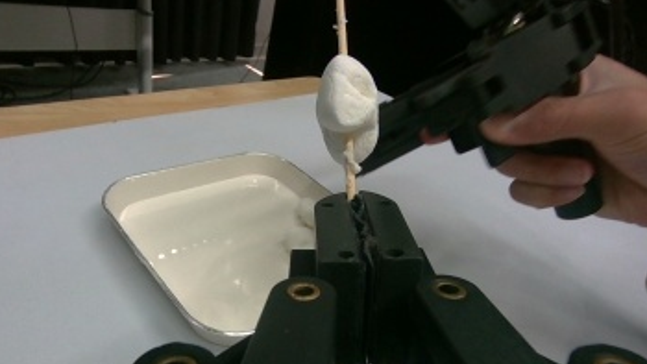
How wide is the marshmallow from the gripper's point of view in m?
around 0.015 m
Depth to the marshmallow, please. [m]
around 0.094 m
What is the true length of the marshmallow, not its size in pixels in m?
around 0.026 m
